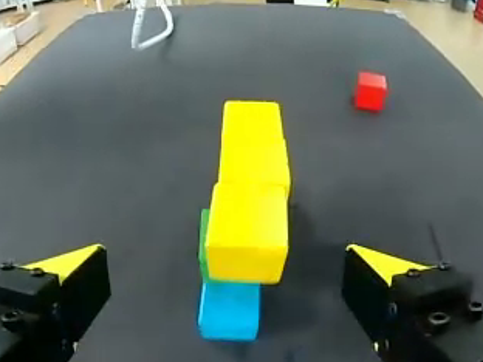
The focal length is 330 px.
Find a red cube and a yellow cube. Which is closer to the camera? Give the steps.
Red cube: at (370, 93), depth ≈ 31.6 cm
Yellow cube: at (246, 248), depth ≈ 11.2 cm
Depths: 11.2 < 31.6
Closer to the camera: yellow cube
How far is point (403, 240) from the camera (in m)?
0.202
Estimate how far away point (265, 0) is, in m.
3.236
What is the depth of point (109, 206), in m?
0.232
